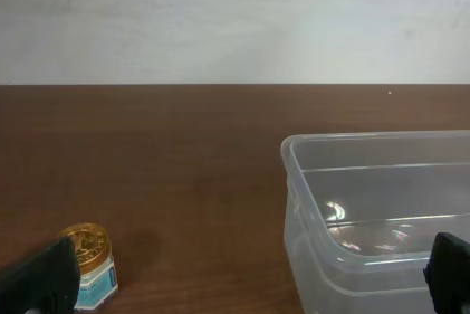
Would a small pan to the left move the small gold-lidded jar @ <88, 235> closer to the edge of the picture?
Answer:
No.
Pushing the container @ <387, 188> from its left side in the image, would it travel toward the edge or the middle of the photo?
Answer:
The edge.
